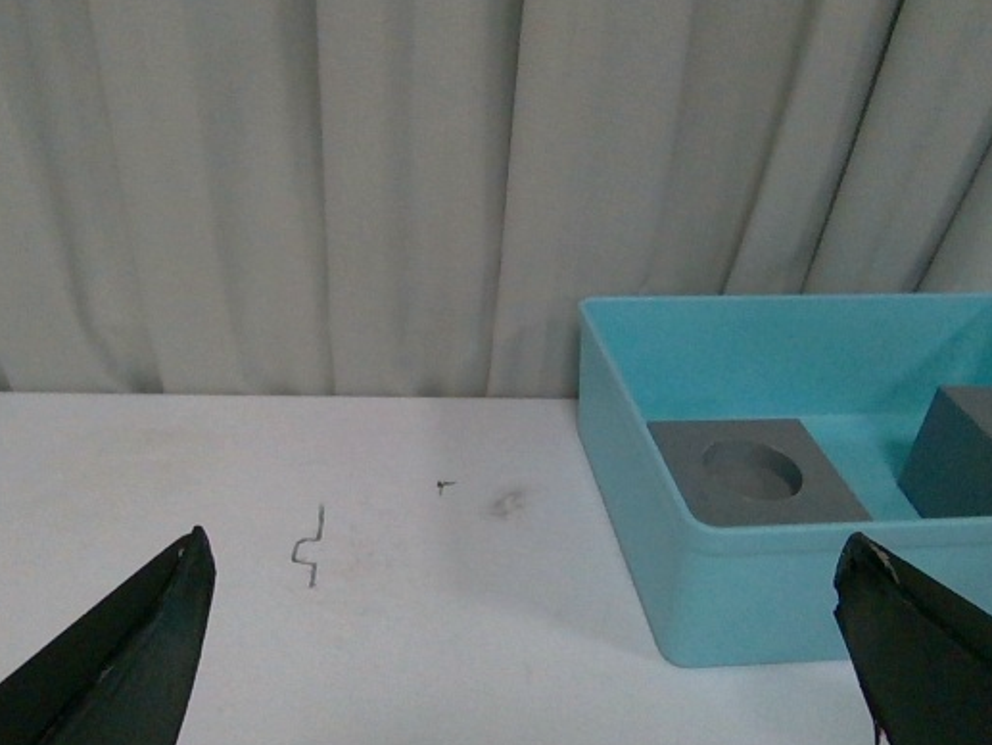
The three-part move needed to put the fingertips on the light blue plastic box near (705,569) is 0.113 m right, 0.179 m down and 0.181 m forward.
